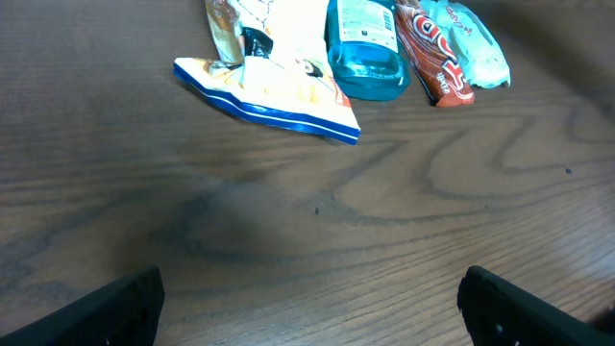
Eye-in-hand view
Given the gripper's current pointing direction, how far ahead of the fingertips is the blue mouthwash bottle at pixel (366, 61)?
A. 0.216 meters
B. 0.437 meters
A.

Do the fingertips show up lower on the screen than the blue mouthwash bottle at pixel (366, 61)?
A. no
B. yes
B.

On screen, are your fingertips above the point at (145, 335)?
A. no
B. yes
B.

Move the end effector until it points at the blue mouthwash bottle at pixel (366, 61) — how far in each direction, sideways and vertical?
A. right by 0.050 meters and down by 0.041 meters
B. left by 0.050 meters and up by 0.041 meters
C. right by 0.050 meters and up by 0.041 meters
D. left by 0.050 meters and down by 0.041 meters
C.

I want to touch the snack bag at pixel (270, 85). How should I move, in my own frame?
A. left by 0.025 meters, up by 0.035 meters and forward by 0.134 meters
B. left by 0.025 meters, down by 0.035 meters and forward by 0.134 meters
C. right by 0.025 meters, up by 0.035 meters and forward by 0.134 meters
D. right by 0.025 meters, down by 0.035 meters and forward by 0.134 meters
A.

